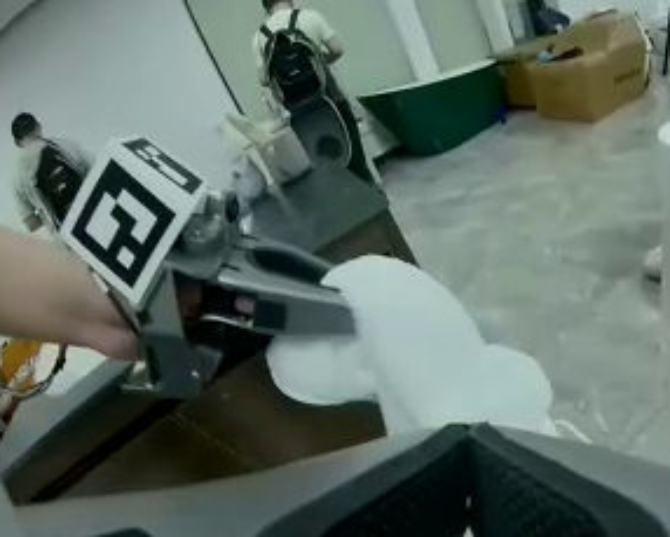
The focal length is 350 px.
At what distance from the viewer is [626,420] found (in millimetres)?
606

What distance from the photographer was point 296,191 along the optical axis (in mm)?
673

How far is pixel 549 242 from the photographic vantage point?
4.115 feet

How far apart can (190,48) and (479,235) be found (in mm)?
2767

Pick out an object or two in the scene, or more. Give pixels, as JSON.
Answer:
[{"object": "held towel", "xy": [413, 338]}]

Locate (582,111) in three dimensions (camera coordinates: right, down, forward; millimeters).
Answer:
(1631, -1115, 1895)

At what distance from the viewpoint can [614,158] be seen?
4.677 feet

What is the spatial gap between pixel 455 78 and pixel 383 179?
1.01m

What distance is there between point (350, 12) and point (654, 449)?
11.767ft

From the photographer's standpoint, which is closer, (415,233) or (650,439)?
(650,439)

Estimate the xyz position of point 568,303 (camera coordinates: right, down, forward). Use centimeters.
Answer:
(74.4, 12.5, 97.8)

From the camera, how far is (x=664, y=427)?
534mm

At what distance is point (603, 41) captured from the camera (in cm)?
168.5

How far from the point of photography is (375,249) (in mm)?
430

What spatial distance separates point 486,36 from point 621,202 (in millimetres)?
2739

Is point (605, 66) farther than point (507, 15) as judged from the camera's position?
No

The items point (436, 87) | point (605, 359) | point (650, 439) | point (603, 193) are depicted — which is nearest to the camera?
point (650, 439)

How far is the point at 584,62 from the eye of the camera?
169.6cm
